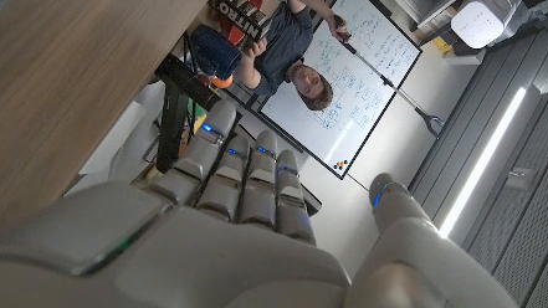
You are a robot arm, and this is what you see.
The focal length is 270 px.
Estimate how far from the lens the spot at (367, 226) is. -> 227.0 cm
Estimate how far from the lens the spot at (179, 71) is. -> 51.2 cm
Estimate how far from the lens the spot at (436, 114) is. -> 231.6 cm
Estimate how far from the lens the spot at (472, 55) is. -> 207.4 cm
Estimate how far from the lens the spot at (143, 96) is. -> 57.3 cm
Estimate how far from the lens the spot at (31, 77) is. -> 27.5 cm
